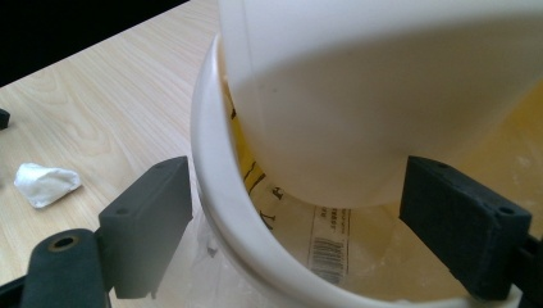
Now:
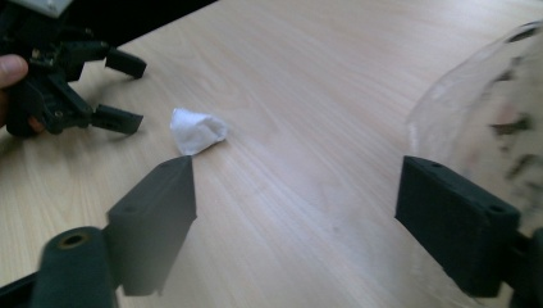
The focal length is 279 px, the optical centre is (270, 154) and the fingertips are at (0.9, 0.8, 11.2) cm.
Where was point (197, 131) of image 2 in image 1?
[41, 185]
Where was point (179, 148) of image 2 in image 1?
[30, 201]
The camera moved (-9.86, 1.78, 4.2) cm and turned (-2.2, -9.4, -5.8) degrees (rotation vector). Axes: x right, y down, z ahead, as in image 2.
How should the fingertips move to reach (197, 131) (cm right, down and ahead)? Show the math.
In image 1: (41, 185)
Lens distortion: small
With the camera's turn undone = (41, 185) rotated by (2.2, 9.4, 5.8) degrees = (108, 153)
Disparity in x = 108 − 197 = -89 px
Pixels from centre = 108 − 270 = -162 px
Depth = (focal length × move right − pixels from centre × move ahead) ÷ disparity = (279 × (-9.86) − (-162) × 4.2) ÷ (-89) = (-2750.94 − (-680.4)) ÷ (-89) = -2070.54 ÷ (-89) = 23.3 cm
Right of the camera = (x − centre x) × depth ÷ focal length = (197 − 270) × 23.3 ÷ 279 = -6.1 cm
Down from the camera = (y − centre y) × depth ÷ focal length = (131 − 154) × 23.3 ÷ 279 = -1.9 cm
From the fingertips = (right, down, depth) − fingertips = (-6.1, -1.9, 23.3) − (0.9, 0.8, 11.2) = (-7.0, -2.7, 12.1) cm
Would the fingertips close on that exact spot? no
